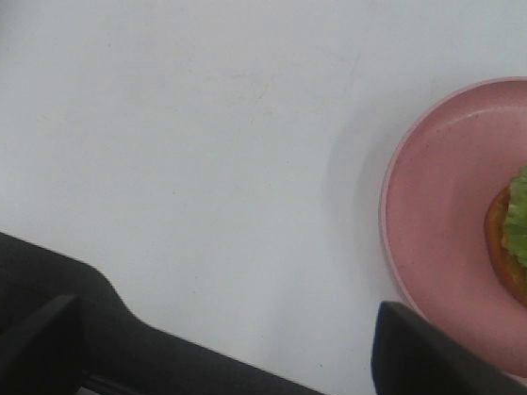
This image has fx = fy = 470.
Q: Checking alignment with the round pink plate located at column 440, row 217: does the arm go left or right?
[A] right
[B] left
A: A
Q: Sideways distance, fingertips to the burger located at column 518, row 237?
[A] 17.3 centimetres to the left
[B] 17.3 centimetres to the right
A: B
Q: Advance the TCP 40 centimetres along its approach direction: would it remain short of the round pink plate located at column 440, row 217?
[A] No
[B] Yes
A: A
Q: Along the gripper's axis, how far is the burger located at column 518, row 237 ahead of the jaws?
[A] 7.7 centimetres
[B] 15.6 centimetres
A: B
